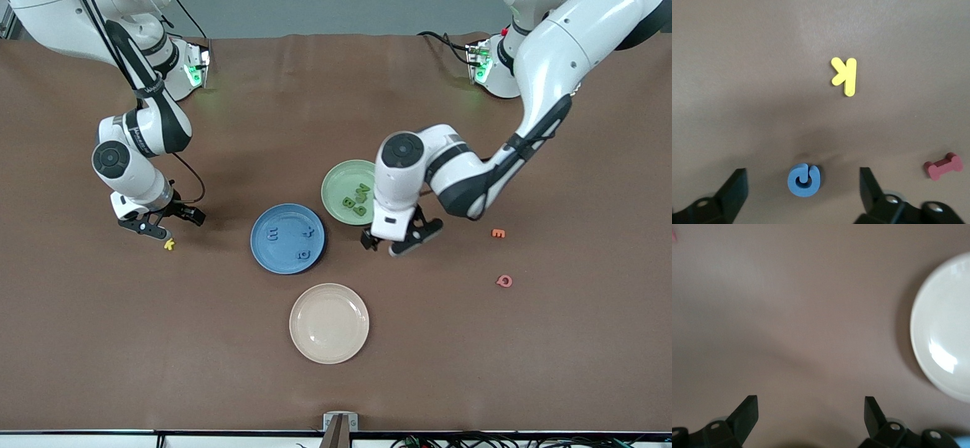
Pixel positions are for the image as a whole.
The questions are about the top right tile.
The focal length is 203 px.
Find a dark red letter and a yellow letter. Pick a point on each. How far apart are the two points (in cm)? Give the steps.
Dark red letter: pixel (944, 165), depth ≈ 19.3 cm
Yellow letter: pixel (845, 75), depth ≈ 17.7 cm
Offset in the image plane ≈ 12.9 cm
Depth offset = 19.3 - 17.7 = 1.6 cm
Distance = √(offset in the image plane² + depth offset²) = √(12.9² + 1.6²) = 13.0 cm
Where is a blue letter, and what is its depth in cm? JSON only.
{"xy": [803, 182], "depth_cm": 20.1}
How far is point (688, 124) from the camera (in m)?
0.19
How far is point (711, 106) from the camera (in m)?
0.19
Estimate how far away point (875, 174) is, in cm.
20.0
